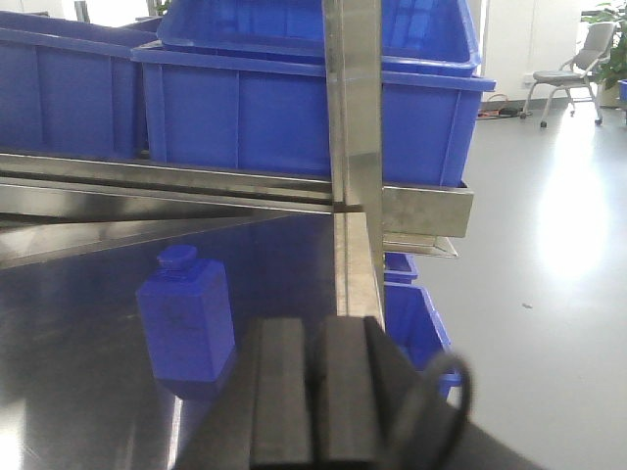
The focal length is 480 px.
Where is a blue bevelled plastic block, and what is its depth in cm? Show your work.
Pixel: (183, 298)
Edges: (176, 246), (194, 381)
Size in the image = sqrt((194 - 176)^2 + (381 - 246)^2) = 136 px
Real size: about 9.2 cm
Distance = focal length * real size / size in the image = 480 * 9.2 / 136 = 32.5 cm
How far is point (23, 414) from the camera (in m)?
0.308
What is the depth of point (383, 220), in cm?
67.0
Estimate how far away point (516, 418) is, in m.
1.233
